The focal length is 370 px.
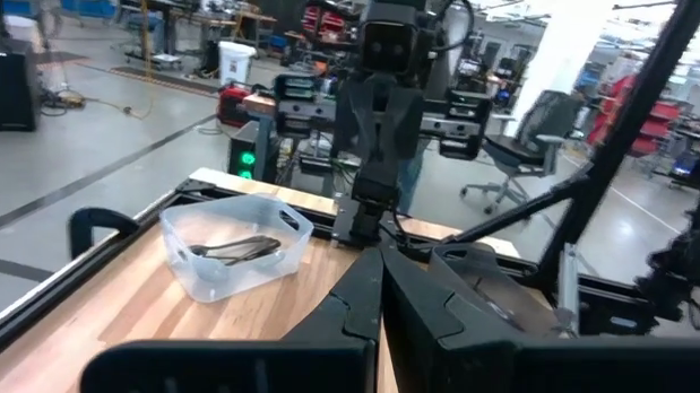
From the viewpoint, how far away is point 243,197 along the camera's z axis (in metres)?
0.653

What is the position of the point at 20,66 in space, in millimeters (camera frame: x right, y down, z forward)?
(-2347, -930, 2587)

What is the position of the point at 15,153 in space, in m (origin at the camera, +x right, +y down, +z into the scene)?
(-2.270, -0.294, 2.449)

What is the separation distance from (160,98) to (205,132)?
112.7 centimetres

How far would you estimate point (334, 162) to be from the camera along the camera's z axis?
2.680 meters

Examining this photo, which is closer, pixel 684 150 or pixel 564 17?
pixel 564 17

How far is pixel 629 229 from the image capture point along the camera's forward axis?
3.403 meters

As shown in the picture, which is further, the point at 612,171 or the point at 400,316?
the point at 612,171

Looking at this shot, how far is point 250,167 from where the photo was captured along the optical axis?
2.156 metres

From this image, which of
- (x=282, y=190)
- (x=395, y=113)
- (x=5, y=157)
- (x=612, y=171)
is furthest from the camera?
(x=5, y=157)

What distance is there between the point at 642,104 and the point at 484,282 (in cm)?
37.6

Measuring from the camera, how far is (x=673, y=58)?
1.751 ft

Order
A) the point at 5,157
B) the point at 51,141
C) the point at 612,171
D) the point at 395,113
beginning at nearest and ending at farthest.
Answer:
the point at 395,113
the point at 612,171
the point at 5,157
the point at 51,141

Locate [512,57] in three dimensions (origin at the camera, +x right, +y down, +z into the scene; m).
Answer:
(2.133, -1.829, 4.804)

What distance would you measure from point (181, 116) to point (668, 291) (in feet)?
13.214

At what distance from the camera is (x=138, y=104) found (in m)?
3.869

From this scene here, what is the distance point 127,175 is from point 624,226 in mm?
4257

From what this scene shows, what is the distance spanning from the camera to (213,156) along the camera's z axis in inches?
121.44

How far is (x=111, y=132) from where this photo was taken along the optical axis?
3.071 meters

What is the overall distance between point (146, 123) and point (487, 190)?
3265 mm

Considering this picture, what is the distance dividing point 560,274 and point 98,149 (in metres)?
3.136

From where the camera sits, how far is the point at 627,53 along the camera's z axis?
465.2cm
